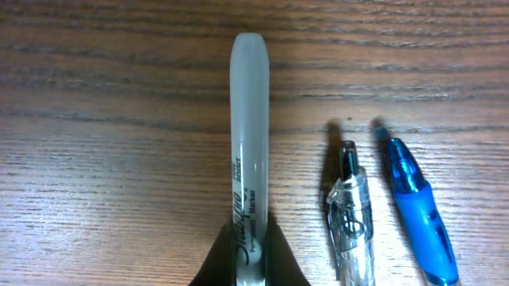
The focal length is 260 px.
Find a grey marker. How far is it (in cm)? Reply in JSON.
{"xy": [248, 119], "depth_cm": 7.5}
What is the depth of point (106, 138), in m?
0.09
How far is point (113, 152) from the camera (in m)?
0.09
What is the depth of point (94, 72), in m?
0.08
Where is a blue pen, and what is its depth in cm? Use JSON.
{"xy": [417, 210], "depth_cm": 8.0}
